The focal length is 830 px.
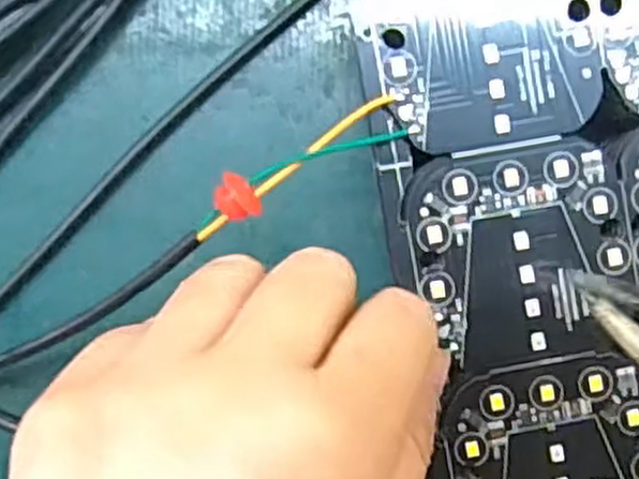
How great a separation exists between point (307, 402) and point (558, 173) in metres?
0.092

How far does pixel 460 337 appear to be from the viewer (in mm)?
202

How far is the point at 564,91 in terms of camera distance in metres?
0.198

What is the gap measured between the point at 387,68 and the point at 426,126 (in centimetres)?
1.7

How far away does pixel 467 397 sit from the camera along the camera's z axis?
20.2cm

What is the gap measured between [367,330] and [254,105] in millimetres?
95

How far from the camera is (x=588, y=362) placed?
0.200m

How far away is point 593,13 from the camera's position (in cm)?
19.8

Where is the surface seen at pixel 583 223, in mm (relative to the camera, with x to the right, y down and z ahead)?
(66, -4, 200)

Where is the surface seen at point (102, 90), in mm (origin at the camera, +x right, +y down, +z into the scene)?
(-59, -41, 239)

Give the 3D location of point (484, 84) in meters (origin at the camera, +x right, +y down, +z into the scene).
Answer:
(0.041, -0.038, 0.200)

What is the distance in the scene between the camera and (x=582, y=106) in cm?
19.9

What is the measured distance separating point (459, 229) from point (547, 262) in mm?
23

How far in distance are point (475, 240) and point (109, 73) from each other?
113 mm

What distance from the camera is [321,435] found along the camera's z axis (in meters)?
0.145

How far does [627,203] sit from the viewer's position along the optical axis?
199 mm

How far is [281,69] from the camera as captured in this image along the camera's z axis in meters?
0.236

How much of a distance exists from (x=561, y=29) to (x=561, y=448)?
0.341 feet
